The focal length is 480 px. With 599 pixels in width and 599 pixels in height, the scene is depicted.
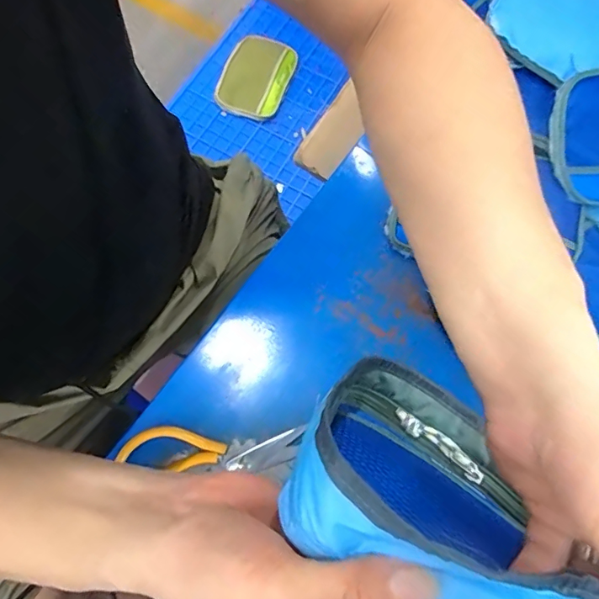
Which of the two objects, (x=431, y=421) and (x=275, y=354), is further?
(x=275, y=354)

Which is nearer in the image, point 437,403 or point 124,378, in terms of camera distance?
point 437,403

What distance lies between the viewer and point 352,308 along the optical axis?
521 millimetres

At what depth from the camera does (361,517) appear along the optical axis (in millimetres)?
193

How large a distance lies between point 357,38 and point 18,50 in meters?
0.314

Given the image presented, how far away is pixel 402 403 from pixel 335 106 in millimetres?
425

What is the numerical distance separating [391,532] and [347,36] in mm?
252

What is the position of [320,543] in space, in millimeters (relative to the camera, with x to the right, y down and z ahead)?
(9, 105, 205)

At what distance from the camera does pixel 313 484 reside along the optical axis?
0.689 ft

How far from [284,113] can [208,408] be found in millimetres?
685

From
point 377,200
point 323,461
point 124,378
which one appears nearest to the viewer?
point 323,461

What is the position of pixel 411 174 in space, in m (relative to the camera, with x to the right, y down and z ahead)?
(0.058, -0.064, 0.245)

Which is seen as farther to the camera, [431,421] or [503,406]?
[431,421]

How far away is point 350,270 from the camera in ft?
1.779

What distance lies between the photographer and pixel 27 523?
237mm

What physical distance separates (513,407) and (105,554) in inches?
7.74

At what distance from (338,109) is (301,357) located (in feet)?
1.050

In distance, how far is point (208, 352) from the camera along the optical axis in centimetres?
52.7

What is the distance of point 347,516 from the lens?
7.67 inches

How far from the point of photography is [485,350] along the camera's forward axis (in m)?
0.218

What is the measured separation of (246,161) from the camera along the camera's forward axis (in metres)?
0.595

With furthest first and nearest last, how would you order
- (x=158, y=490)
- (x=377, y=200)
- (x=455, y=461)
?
(x=377, y=200) > (x=455, y=461) > (x=158, y=490)

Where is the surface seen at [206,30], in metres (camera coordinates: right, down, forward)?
(-0.279, -0.807, 1.429)
